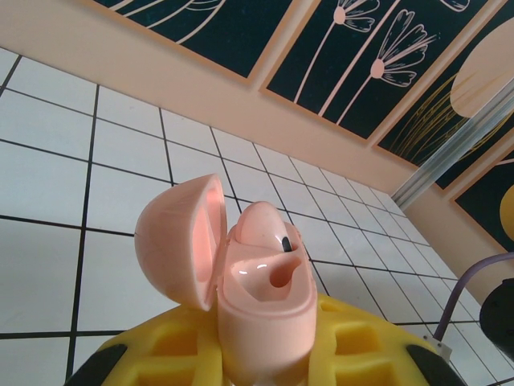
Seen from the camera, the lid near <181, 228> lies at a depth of 7.0 cm.
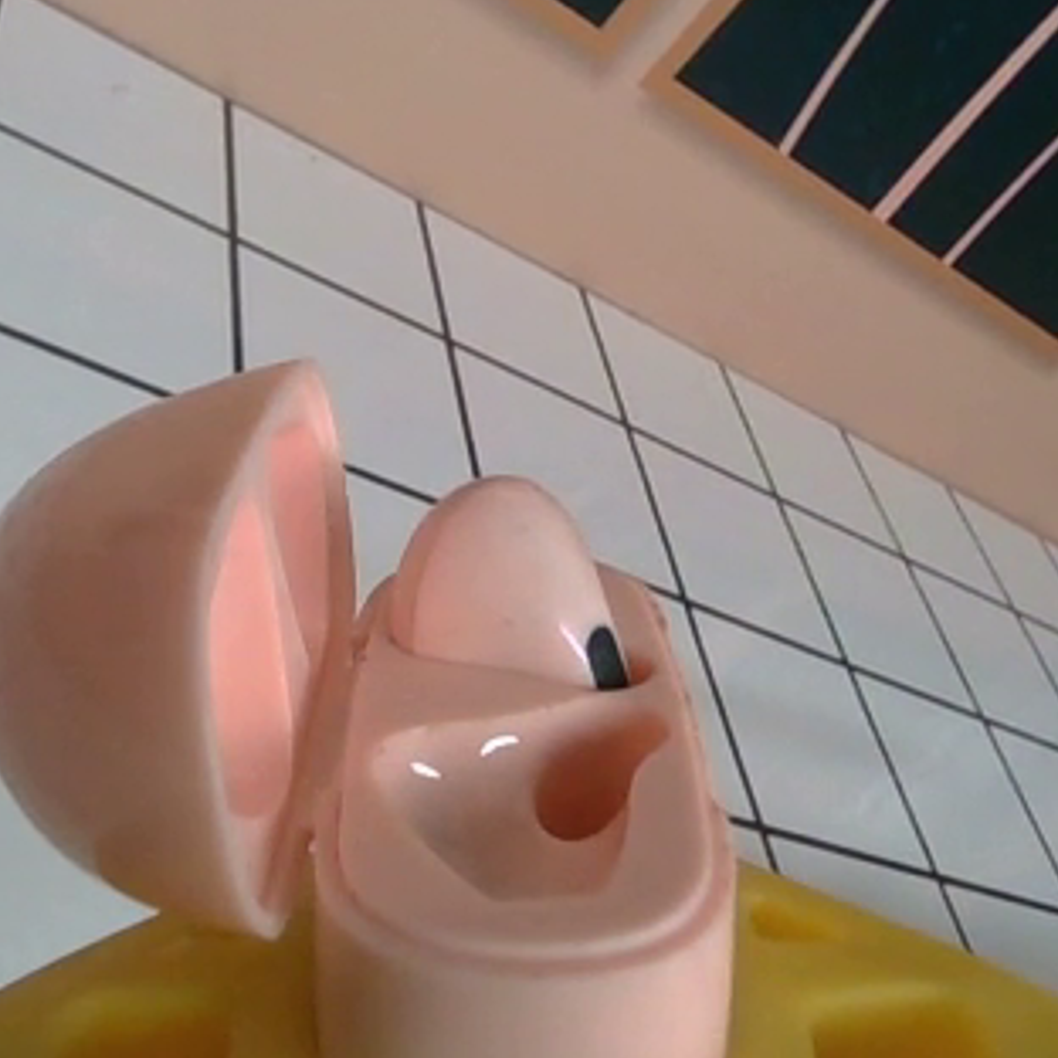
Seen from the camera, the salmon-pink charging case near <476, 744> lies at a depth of 7.4 cm.
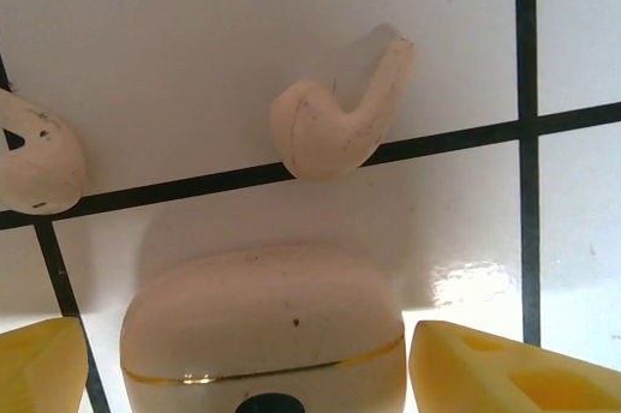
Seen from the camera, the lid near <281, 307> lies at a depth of 8.0 cm.
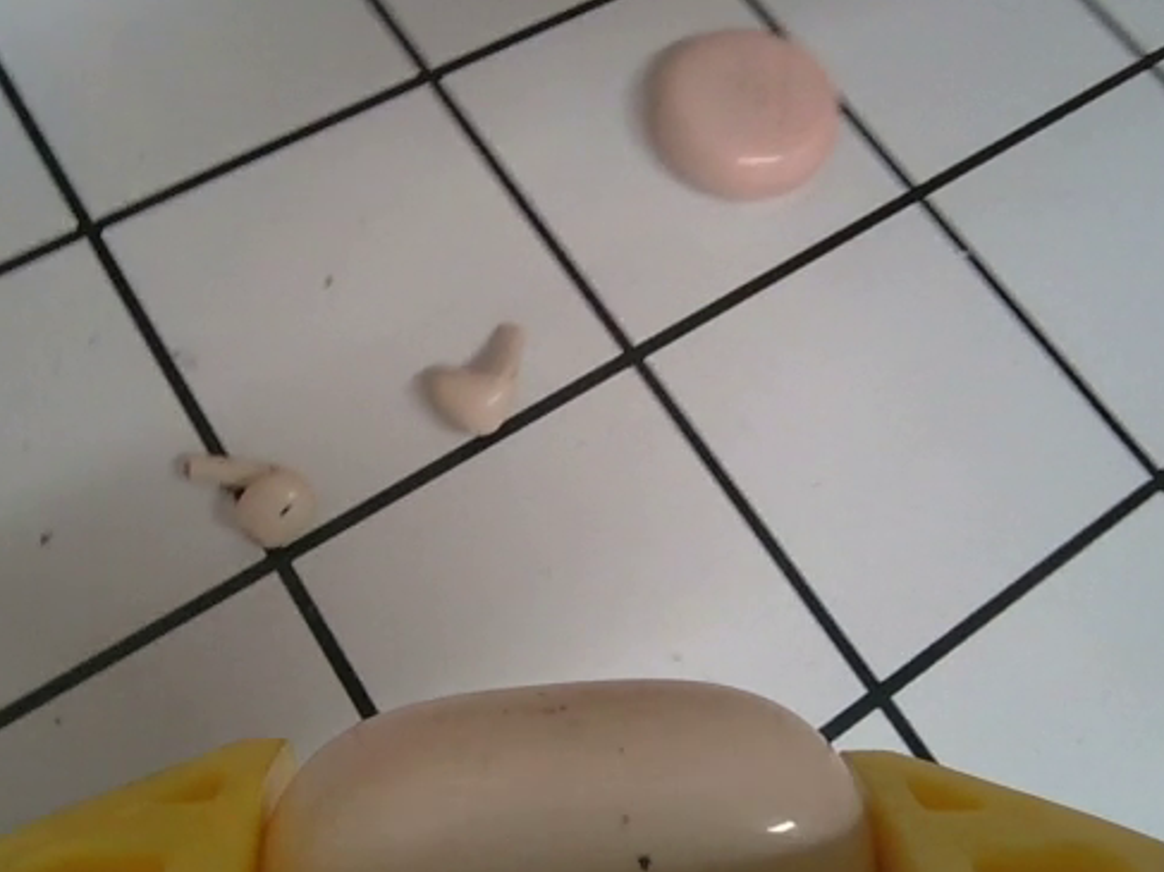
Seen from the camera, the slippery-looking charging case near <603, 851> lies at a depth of 7.1 cm.
